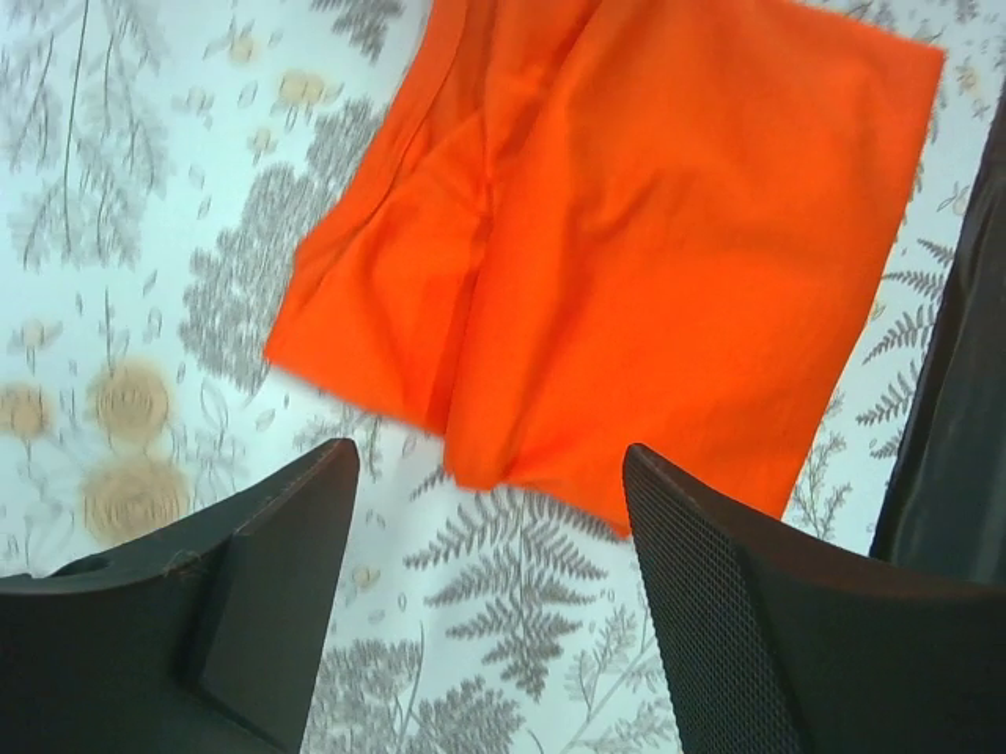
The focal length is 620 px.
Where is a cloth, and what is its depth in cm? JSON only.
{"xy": [528, 242], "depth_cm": 23.5}
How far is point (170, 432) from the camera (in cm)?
24.3
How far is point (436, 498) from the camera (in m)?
0.265
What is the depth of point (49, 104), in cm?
23.0
